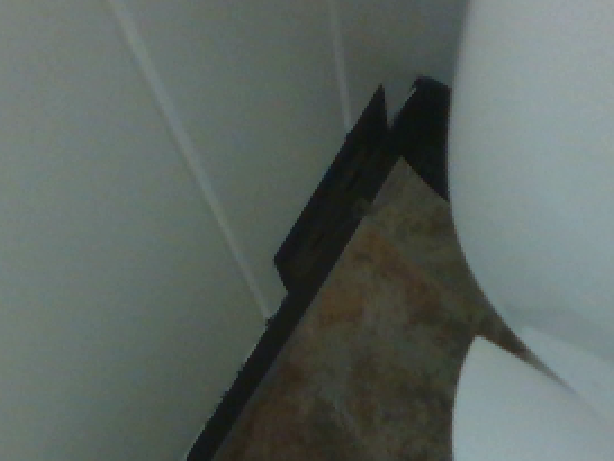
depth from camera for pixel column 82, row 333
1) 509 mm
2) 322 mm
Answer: 1
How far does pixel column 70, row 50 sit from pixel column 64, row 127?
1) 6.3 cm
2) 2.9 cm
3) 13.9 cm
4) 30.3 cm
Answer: 2
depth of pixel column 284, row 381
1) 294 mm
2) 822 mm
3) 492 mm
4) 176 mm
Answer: 2
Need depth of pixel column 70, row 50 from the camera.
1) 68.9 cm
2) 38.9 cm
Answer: 2
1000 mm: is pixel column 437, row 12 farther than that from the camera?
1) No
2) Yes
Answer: 1
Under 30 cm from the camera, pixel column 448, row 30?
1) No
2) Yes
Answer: 1
